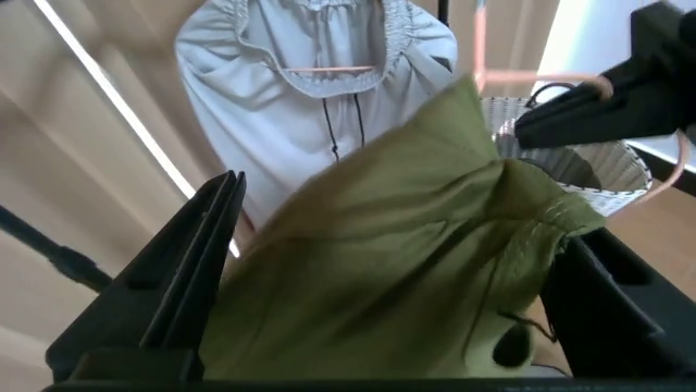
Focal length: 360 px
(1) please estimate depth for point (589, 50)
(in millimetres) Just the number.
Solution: 1367
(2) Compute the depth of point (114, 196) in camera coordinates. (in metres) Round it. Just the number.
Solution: 0.73
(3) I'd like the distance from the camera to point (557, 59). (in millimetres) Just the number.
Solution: 1517
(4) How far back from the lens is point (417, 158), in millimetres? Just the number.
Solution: 135
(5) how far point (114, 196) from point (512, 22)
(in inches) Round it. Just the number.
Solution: 54
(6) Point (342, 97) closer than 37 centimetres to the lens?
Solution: No
